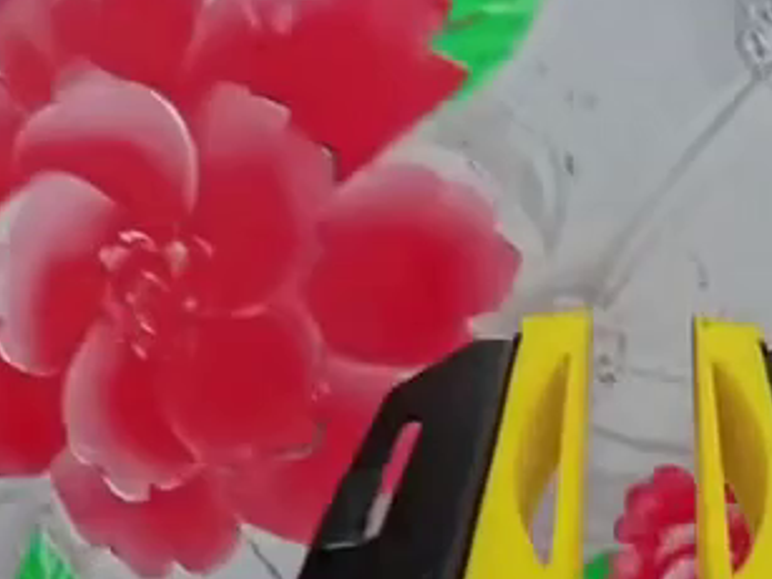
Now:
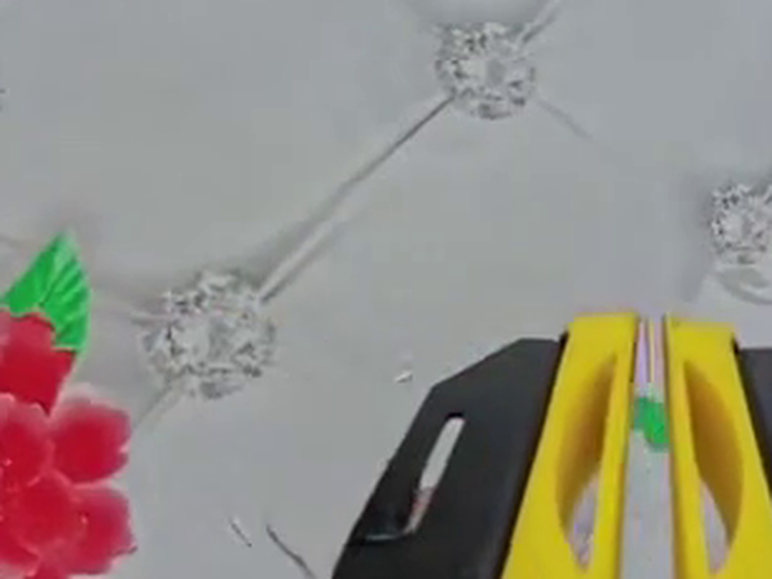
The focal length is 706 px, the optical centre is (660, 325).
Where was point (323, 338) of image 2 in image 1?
out of view
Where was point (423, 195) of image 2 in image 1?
out of view
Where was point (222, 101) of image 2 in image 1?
out of view
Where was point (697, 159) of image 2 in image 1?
out of view
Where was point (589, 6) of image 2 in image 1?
out of view
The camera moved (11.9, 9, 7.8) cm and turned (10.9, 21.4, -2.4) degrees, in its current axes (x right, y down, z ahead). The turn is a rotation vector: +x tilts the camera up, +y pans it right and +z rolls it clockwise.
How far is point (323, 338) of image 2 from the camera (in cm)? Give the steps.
In image 1: out of view, so can't triangulate
Depth by eye ≈ 20.7 cm
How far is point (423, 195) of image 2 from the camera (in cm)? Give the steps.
In image 1: out of view, so can't triangulate
Depth by eye ≈ 22.8 cm
